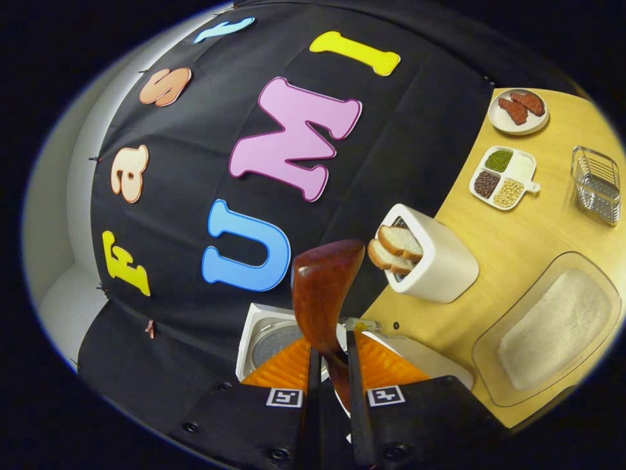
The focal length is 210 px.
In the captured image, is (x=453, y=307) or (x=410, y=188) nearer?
(x=453, y=307)

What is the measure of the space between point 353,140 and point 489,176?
0.387m

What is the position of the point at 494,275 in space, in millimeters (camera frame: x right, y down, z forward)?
(359, 91, 291)

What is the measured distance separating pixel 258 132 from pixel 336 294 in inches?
23.53

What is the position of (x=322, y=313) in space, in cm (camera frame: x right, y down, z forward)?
(0.4, 4.2, 9.2)

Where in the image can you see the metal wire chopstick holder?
(597,186)

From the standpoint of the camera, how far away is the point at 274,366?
0.087m

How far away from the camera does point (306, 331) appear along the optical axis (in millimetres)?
97

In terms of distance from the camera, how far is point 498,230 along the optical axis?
0.311m

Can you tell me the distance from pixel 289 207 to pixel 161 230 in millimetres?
517

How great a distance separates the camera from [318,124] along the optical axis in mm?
516

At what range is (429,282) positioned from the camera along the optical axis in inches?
12.97

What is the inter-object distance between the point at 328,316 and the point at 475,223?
47.9cm

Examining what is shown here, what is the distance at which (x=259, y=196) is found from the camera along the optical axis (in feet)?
2.033

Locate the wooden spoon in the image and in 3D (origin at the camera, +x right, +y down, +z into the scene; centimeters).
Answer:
(324, 294), at (0.5, 3.0, 9.0)

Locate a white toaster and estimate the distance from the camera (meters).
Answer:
[428,261], 0.311 meters

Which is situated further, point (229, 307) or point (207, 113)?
point (229, 307)

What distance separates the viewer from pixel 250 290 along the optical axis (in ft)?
2.366

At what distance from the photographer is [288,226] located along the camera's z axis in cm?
65.9

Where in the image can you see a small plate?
(518, 109)

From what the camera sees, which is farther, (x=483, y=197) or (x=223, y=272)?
(x=223, y=272)
